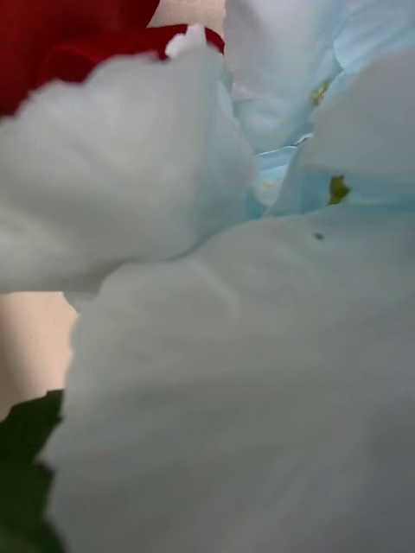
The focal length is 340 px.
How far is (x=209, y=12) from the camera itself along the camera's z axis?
8.9 centimetres

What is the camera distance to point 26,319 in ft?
0.39

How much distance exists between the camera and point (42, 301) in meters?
0.12

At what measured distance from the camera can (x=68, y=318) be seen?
11.9cm
